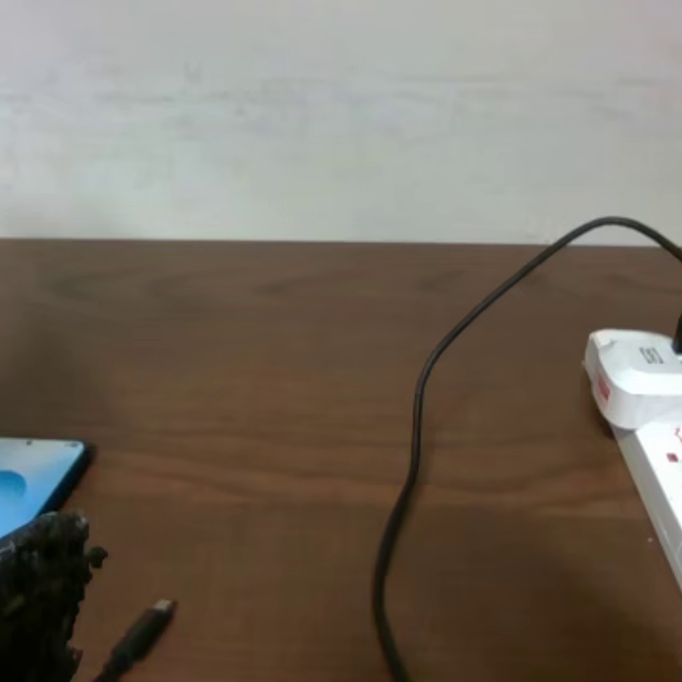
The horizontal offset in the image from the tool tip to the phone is nineteen centimetres to the left.
